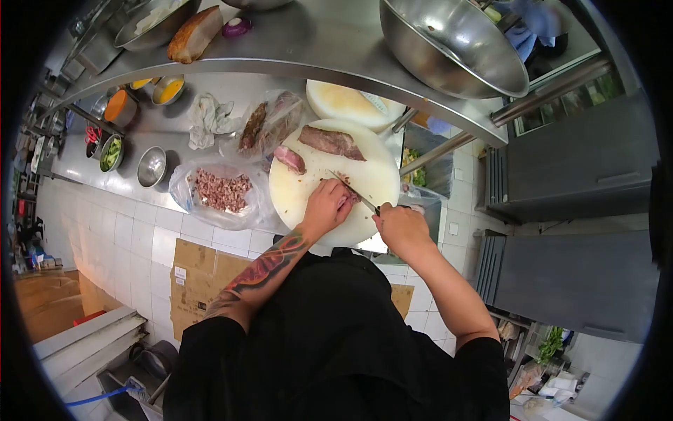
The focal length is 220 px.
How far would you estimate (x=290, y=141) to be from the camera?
22.52 inches

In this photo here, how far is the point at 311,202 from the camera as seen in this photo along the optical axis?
51.7 centimetres

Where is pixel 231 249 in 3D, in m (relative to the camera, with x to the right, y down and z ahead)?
(-0.742, 0.233, 1.374)

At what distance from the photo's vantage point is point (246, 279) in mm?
401

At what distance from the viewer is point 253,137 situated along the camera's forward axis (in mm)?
635

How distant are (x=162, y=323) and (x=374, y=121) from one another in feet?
6.252

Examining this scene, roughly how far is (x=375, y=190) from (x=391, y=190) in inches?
1.89

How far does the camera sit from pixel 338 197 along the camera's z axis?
0.511m

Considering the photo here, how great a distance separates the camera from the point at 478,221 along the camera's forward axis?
170.6 centimetres

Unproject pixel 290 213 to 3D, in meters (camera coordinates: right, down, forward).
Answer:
(-0.122, -0.008, 0.559)

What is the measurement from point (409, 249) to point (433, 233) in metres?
0.686

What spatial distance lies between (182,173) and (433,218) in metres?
1.045

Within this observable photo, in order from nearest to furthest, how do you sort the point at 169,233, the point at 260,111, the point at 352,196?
the point at 352,196, the point at 260,111, the point at 169,233

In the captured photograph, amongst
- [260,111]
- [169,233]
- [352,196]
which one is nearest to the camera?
[352,196]

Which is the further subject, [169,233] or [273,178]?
[169,233]

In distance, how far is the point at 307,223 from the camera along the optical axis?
0.501m

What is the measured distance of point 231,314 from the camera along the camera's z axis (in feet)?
1.046

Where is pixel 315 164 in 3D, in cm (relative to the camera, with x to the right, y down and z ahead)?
(-5.9, -13.9, 57.9)

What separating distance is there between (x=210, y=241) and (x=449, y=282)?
4.866 feet

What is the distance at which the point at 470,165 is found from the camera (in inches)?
66.80

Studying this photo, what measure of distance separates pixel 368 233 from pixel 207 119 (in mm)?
666
